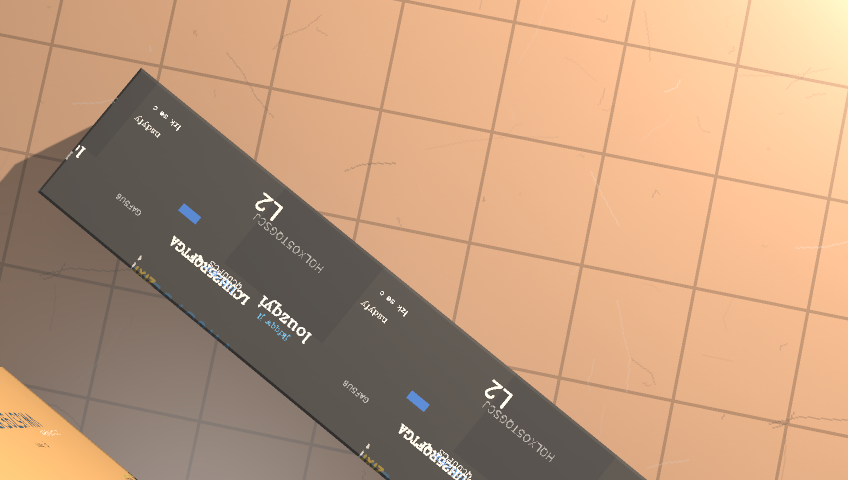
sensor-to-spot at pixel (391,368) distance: 51 cm
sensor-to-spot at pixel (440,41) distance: 55 cm
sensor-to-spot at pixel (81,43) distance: 56 cm
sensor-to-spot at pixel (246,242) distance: 51 cm
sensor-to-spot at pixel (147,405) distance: 54 cm
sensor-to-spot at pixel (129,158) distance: 51 cm
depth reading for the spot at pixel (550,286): 54 cm
